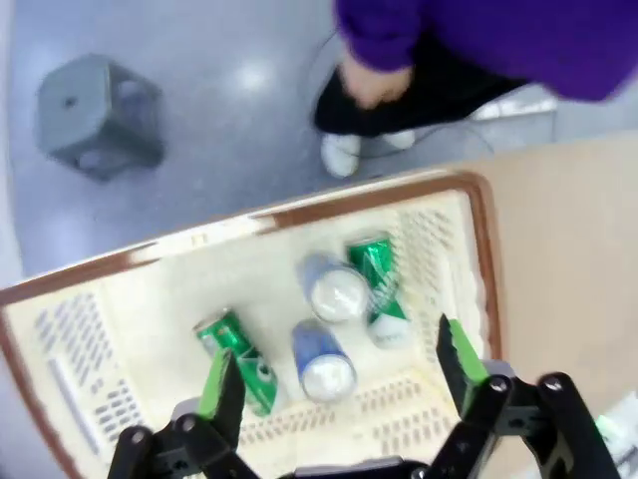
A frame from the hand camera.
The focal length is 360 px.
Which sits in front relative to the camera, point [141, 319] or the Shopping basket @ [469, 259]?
the Shopping basket @ [469, 259]

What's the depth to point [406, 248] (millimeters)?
390 millimeters

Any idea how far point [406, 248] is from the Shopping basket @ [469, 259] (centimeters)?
14.0 centimeters

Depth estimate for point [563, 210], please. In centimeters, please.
47.1 centimeters

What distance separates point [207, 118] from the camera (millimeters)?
1245 millimeters

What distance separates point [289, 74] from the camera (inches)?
49.7 inches

